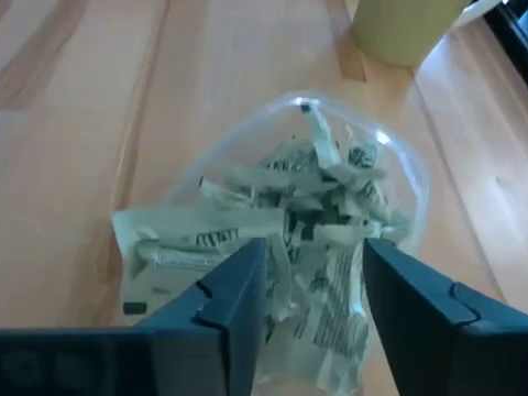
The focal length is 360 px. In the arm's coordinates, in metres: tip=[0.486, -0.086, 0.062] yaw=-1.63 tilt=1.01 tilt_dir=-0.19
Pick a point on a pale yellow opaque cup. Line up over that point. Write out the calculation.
Pale yellow opaque cup: pixel (399, 26)
Where the gripper would land: (307, 284)
Error right in the picture ~ 0.087 m
Error up in the picture ~ 0.235 m
Picture right, in the arm's axes = (cos(yaw), sin(yaw)) = (cos(-1.63), sin(-1.63)) = (-0.059, -0.998)
Picture up, in the arm's axes = (-sin(yaw), cos(yaw)) = (0.998, -0.059)
Move = error right * picture right + error up * picture up = 0.087 * (-0.059, -0.998) + 0.235 * (0.998, -0.059) = (0.229, -0.101) m
New position = tip + move = (0.486, -0.086) + (0.229, -0.101) = (0.715, -0.187) m
Distance to move = sqrt(0.229**2 + (-0.101)**2) = 0.250 m
Lined up before moving (within 0.02 m)? 0.250 >= 0.02, so no
